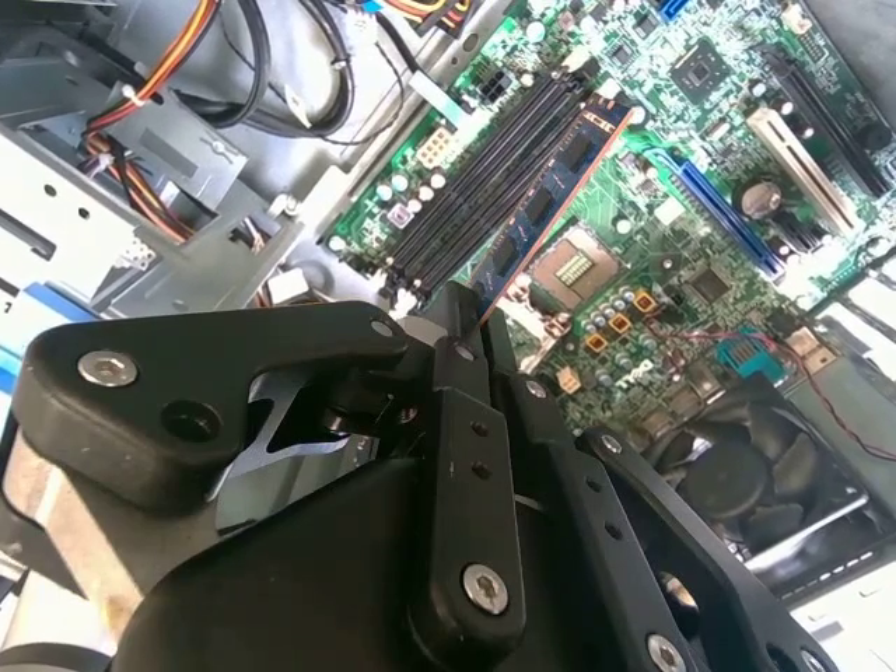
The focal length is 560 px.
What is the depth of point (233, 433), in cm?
7.0
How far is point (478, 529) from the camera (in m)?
0.07
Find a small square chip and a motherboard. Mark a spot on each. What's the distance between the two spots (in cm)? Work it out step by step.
Small square chip: pixel (702, 70), depth ≈ 26.6 cm
Motherboard: pixel (738, 202), depth ≈ 29.4 cm
Offset in the image plane ≈ 6.6 cm
Depth offset = 29.4 - 26.6 = 2.8 cm
Distance = √(offset in the image plane² + depth offset²) = √(6.6² + 2.8²) = 7.2 cm
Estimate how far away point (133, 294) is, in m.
0.19
